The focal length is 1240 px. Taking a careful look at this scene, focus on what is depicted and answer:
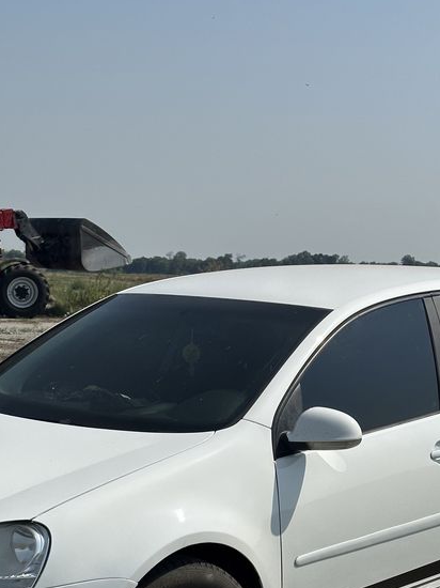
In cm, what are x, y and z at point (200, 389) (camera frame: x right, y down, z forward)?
(-7, 35, 451)

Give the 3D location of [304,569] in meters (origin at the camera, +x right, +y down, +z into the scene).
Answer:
(0.29, 0.94, 4.20)

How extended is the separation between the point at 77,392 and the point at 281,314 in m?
0.84

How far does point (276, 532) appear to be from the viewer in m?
4.11

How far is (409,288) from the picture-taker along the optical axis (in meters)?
5.04

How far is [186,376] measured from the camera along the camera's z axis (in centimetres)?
460

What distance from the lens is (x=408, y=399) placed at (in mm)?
4722

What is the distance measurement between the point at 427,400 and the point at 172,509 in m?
1.36

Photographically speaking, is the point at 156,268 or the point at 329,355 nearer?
the point at 329,355

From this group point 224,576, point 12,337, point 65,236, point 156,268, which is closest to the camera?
point 224,576

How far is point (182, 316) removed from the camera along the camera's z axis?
4.99 meters

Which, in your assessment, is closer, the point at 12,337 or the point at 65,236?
the point at 12,337

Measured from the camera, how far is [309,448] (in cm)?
421

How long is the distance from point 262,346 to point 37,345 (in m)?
1.19

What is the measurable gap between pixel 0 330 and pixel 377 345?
15648 millimetres

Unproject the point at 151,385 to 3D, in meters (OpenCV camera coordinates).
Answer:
(-0.26, 0.34, 4.63)

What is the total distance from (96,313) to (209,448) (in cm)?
144

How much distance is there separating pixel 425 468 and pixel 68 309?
2096 centimetres

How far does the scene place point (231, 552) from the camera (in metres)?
4.01

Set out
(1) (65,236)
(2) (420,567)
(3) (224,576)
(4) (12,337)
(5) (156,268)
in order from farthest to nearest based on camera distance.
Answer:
(5) (156,268), (1) (65,236), (4) (12,337), (2) (420,567), (3) (224,576)

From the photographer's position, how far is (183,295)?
203 inches

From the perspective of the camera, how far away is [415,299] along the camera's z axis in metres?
5.04

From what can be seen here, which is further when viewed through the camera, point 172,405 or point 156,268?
point 156,268
